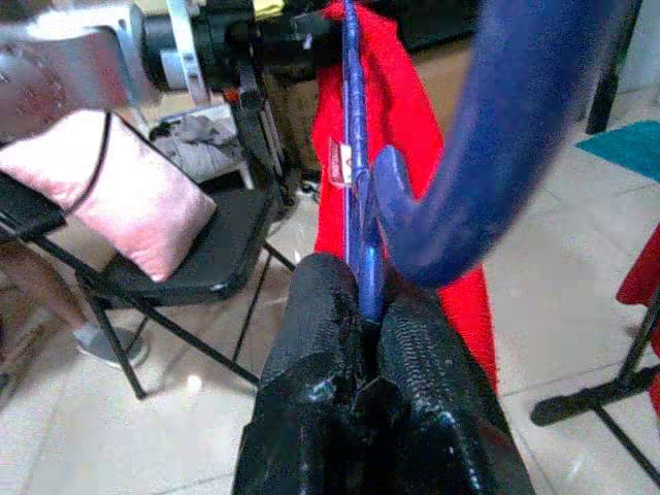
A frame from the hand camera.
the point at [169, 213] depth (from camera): 87.0 cm.
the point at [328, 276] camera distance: 7.7 cm.
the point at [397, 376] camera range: 6.1 cm.
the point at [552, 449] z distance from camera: 81.3 cm.
